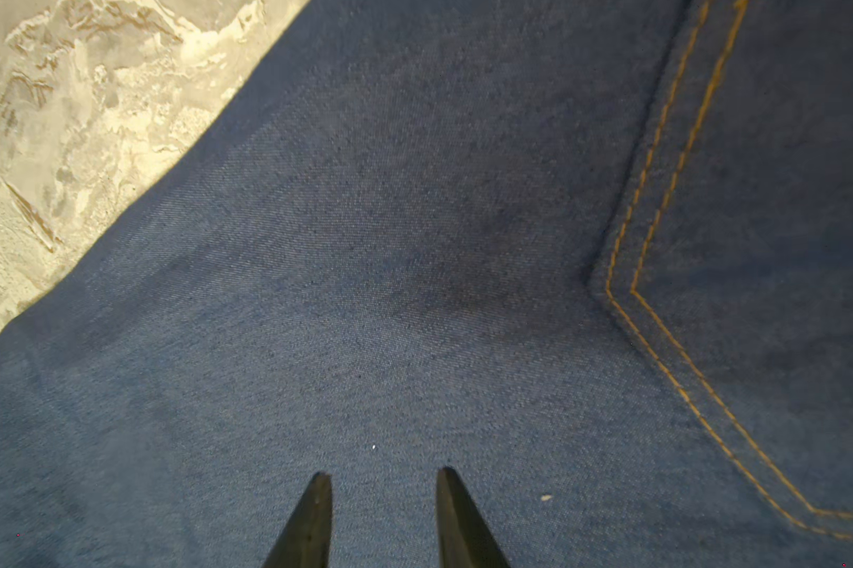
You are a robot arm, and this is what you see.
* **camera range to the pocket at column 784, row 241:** 8 centimeters
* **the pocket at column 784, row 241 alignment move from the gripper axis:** 10 centimeters right and 6 centimeters up
